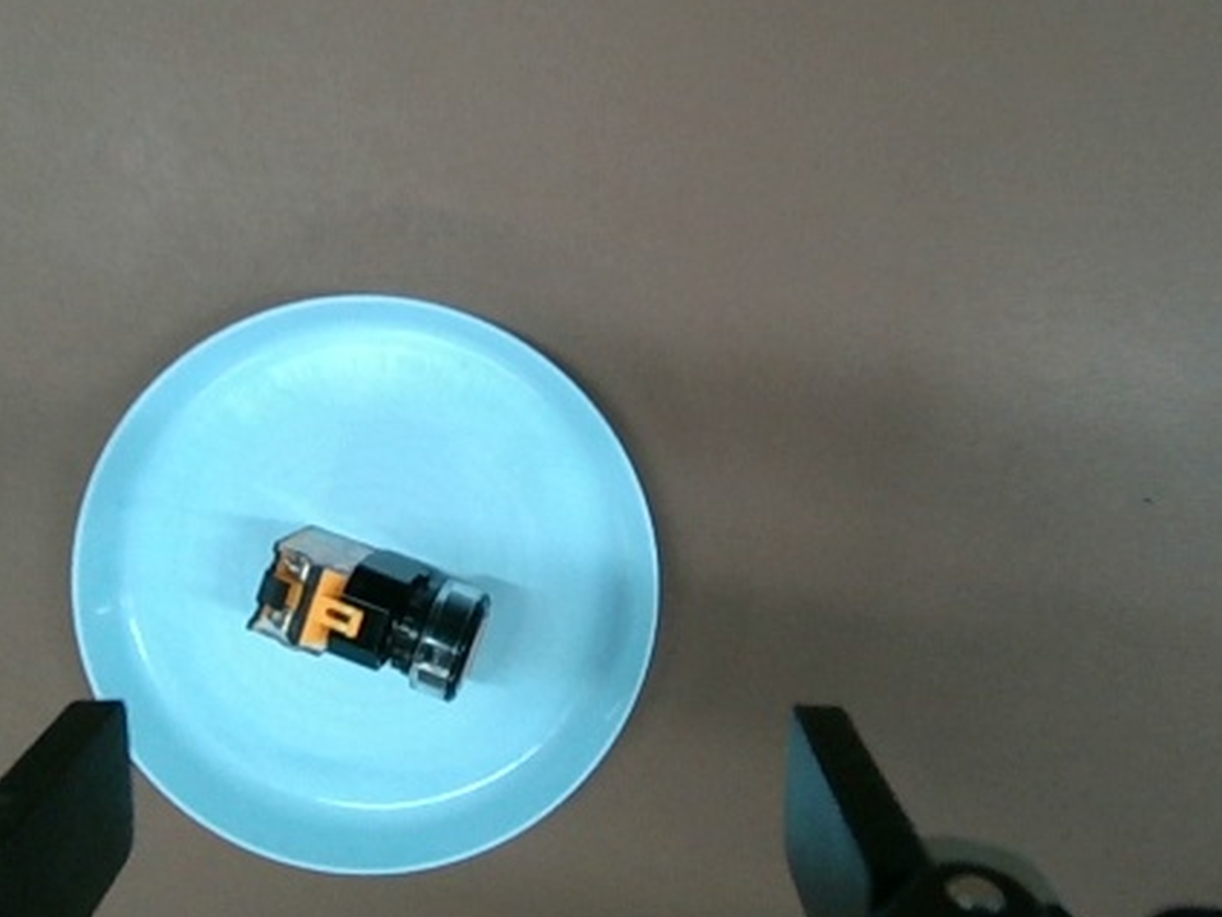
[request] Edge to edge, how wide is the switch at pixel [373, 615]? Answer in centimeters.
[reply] 3.4
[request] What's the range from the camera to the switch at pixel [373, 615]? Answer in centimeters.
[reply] 33.3
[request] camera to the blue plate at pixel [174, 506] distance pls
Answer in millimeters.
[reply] 367
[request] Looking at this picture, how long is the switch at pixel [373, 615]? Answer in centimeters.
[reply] 6.7
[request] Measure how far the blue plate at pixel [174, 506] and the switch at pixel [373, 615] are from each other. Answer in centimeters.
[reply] 8.3
